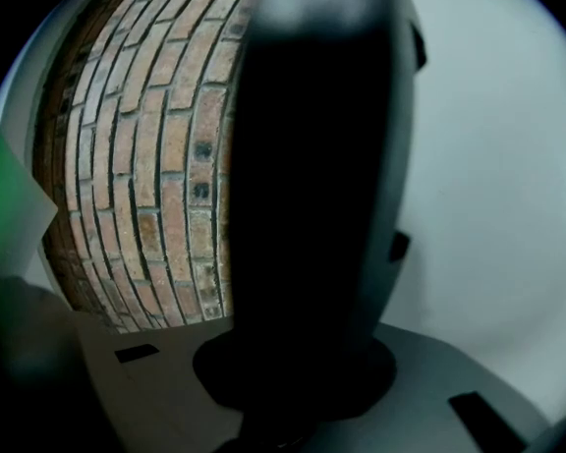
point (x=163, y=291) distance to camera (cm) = 37.8
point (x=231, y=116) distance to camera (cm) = 30.0
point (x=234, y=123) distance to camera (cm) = 30.7
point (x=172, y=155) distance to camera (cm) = 29.2
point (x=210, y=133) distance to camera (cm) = 30.1
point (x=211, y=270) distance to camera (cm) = 40.2
